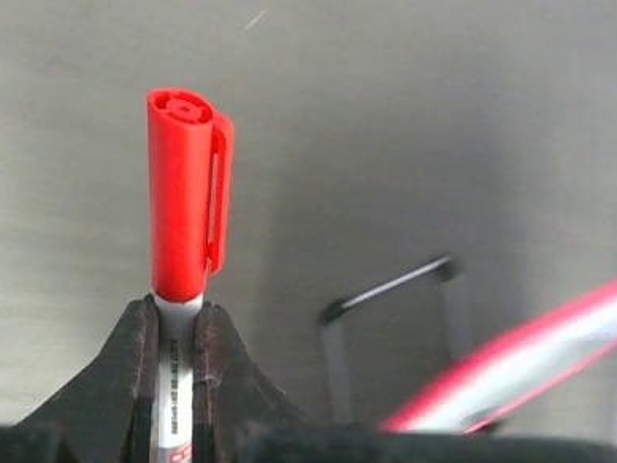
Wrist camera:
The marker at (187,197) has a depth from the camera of 11.0 centimeters.
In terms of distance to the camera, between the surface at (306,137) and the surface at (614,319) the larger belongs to the surface at (306,137).
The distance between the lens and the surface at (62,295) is 38.3 centimeters.
